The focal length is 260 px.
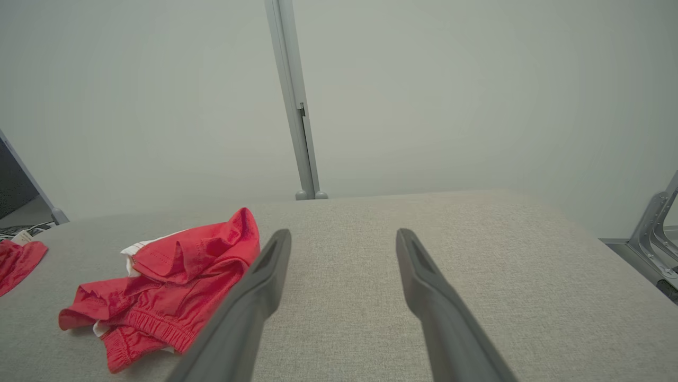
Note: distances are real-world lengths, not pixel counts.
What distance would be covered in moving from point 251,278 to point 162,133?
2.926 feet

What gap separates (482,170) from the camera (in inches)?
28.82

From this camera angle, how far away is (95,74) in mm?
694

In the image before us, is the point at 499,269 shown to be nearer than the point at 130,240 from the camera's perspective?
Yes

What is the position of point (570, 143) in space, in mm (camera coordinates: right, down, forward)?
(607, -178, 668)

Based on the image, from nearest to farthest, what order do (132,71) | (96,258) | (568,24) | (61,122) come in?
(96,258)
(568,24)
(132,71)
(61,122)

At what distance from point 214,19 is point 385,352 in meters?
0.777

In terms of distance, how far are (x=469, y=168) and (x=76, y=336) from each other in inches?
33.24

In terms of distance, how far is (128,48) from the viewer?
0.657 m

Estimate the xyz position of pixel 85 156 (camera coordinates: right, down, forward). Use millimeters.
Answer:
(-836, -179, 832)

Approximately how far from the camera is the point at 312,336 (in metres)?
0.254

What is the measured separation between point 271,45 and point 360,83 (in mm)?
235

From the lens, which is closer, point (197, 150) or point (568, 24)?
point (568, 24)

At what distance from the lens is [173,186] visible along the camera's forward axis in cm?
86.7

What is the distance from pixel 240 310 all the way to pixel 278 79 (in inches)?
28.32

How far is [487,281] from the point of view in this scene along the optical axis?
0.294 metres

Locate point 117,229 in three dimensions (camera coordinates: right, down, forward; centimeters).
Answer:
(-42.6, 3.5, 49.2)

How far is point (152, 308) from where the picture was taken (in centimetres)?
23.8

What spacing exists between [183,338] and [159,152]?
30.64 inches

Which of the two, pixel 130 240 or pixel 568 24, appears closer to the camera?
pixel 130 240

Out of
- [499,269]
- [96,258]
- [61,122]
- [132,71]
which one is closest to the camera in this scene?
[499,269]

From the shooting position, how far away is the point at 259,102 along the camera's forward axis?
706mm

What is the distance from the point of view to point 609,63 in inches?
22.20
